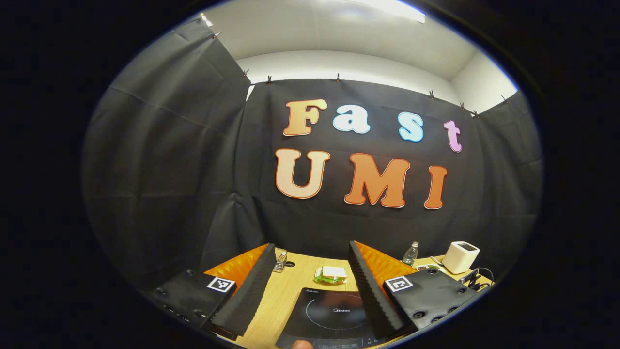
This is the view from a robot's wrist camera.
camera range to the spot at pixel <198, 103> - 22.0 in
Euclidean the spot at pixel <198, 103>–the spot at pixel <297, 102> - 26.8 in
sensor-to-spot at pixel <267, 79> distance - 43.0 in
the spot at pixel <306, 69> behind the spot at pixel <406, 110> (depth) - 9.1 in
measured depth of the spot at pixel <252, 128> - 39.8 in
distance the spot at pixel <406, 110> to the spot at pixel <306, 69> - 36.6 in
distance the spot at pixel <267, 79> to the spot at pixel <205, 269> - 65.6 in
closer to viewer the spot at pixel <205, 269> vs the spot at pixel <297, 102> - the spot at pixel <205, 269>
